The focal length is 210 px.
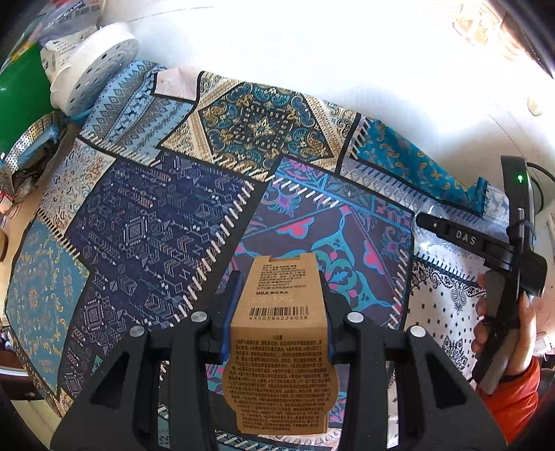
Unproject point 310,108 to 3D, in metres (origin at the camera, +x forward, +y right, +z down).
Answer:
(0.247, 0.043, -0.150)

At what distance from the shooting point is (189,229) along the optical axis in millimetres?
200

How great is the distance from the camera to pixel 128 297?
0.158m

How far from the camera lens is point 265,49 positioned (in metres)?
0.213

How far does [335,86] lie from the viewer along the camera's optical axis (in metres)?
0.227

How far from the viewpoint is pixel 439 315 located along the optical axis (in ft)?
0.628

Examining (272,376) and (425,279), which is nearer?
(272,376)

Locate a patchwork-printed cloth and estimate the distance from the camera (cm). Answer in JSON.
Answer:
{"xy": [156, 215], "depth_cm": 20.0}

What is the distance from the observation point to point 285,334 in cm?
7.3

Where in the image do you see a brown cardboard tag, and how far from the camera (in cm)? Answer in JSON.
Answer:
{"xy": [278, 347], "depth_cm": 7.2}

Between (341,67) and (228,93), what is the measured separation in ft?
0.517

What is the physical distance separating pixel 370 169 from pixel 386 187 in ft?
0.114

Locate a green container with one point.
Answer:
(21, 104)

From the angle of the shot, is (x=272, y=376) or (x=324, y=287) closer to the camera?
(x=272, y=376)

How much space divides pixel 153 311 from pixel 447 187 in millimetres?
371

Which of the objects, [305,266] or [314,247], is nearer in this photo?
[305,266]

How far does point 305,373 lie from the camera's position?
69 millimetres

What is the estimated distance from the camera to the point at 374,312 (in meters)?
0.187

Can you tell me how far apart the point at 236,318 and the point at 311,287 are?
3.9 cm

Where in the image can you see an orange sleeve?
[513,399]

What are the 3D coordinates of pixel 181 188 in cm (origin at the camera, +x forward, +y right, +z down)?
(21.9, -10.8, -4.0)
